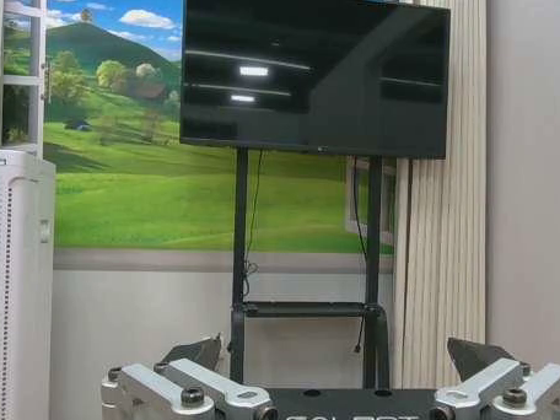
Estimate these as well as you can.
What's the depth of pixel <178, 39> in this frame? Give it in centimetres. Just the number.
186.8

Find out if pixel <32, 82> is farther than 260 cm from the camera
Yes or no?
No

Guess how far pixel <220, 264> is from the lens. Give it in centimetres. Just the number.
188.7

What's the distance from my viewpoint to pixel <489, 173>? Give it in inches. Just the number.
74.0

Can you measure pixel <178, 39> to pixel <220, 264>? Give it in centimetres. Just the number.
86.6

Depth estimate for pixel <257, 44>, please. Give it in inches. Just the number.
65.7

